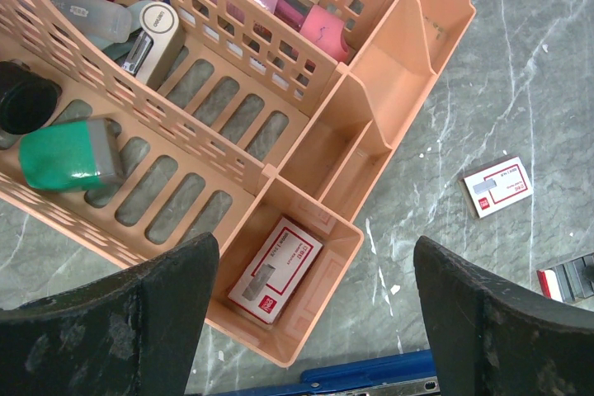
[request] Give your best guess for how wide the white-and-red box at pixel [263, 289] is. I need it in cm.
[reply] 3.7
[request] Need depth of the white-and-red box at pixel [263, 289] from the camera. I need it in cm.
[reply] 25.4
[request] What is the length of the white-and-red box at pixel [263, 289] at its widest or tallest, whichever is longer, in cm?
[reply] 7.0
